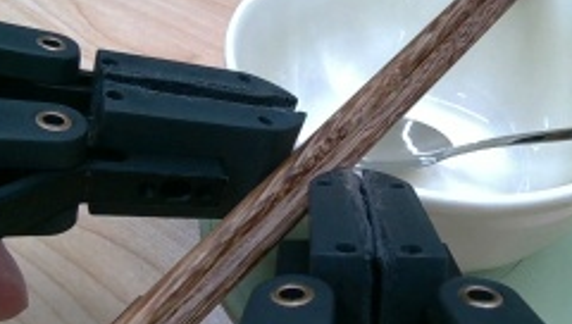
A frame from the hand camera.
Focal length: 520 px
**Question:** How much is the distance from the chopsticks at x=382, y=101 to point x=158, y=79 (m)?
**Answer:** The vector from the chopsticks at x=382, y=101 to point x=158, y=79 has a length of 0.05 m.

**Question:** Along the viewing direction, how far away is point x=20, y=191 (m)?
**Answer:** Looking through the camera, point x=20, y=191 is about 0.08 m away.

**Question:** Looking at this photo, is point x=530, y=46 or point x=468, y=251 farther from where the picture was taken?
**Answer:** Out of point x=530, y=46 and point x=468, y=251, the one further from the camera is point x=530, y=46.

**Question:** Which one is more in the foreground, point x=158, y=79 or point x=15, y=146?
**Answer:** Between point x=158, y=79 and point x=15, y=146, the one that comes first in depth is point x=15, y=146.

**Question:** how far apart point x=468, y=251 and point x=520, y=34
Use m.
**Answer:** Measured point to point, point x=468, y=251 and point x=520, y=34 are 0.10 m apart.

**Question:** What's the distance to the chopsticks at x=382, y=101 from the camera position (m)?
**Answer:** From the lens, the chopsticks at x=382, y=101 is about 0.12 m away.

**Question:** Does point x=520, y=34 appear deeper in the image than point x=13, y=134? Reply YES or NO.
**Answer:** YES.

